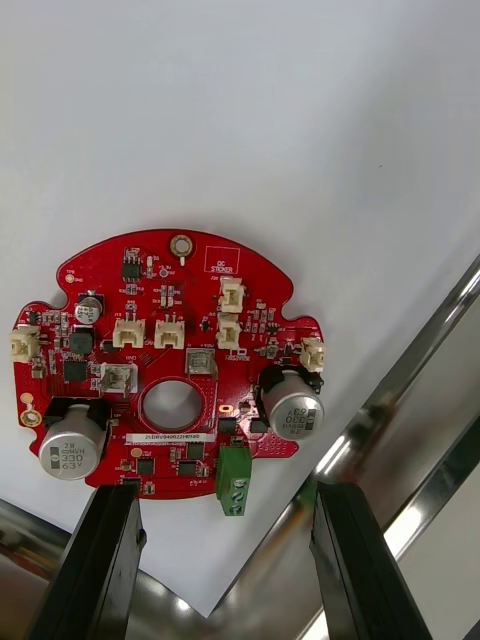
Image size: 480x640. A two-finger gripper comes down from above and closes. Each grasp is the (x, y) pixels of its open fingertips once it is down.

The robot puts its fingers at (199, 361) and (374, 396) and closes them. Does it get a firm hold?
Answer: Yes

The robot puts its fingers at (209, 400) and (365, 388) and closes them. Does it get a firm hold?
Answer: Yes

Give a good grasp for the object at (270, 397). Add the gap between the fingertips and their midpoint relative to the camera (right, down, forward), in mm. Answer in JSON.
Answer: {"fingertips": [[228, 371], [348, 385]], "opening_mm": 38, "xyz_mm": [18, 20, 117]}

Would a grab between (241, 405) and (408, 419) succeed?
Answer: No

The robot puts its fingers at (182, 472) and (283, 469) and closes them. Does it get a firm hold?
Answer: Yes

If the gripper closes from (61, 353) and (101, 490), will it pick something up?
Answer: Yes

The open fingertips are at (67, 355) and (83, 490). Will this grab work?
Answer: Yes

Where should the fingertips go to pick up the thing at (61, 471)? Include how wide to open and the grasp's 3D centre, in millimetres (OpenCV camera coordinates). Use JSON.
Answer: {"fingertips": [[9, 405], [142, 447]], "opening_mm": 40, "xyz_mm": [-45, 34, 114]}

